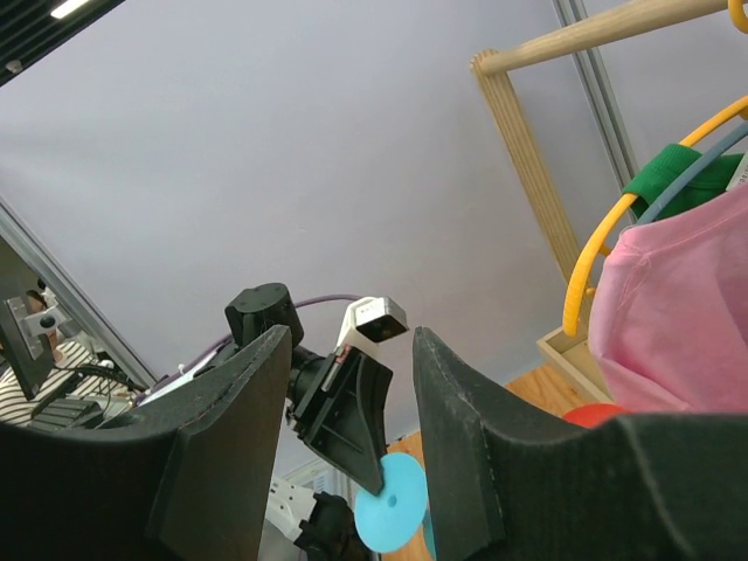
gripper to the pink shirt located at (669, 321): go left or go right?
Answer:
right
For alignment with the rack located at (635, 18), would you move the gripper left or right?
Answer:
right
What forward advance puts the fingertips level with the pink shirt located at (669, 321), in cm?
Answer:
9.4 centimeters
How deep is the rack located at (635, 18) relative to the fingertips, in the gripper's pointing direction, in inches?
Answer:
12.6 inches
